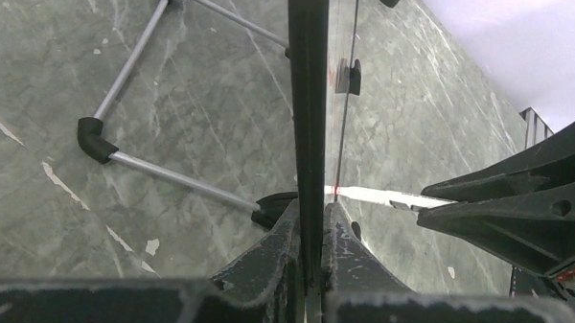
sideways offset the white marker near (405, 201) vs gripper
4.7 cm right.
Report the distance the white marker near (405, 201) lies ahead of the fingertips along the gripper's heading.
Around 5.7 cm.
